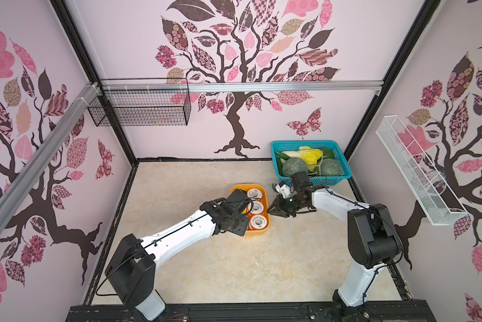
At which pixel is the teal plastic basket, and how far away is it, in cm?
(277, 145), 118.3 cm
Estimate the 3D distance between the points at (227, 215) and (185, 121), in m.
0.464
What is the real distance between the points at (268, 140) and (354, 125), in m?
0.428
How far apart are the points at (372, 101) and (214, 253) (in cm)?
96.4
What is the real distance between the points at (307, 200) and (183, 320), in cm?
57.5
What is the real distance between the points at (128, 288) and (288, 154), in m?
0.938
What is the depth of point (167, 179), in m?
1.166
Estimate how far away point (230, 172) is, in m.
1.195
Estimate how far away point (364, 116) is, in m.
1.058
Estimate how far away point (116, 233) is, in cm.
96.3
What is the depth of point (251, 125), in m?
1.134
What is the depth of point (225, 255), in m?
0.899
